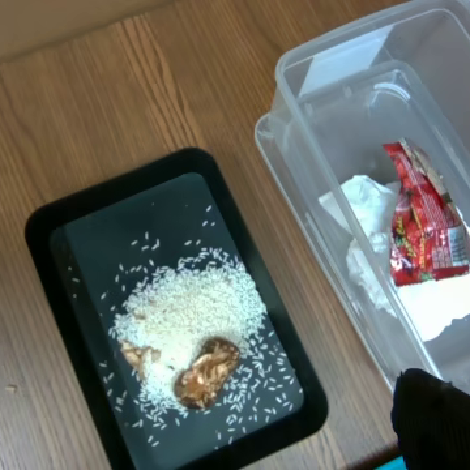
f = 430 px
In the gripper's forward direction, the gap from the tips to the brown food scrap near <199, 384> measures 0.212 metres.
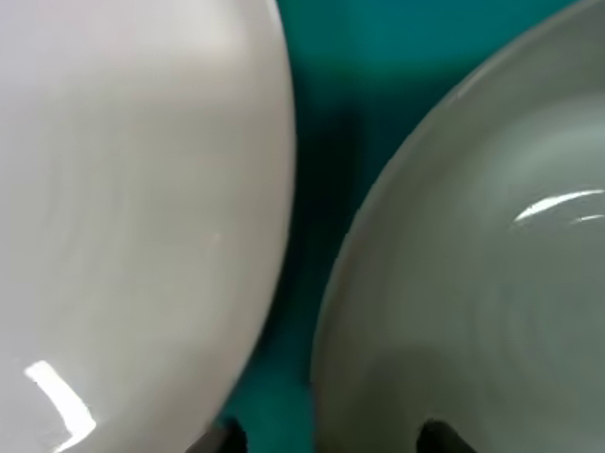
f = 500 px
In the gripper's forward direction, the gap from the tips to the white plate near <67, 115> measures 0.048 metres.
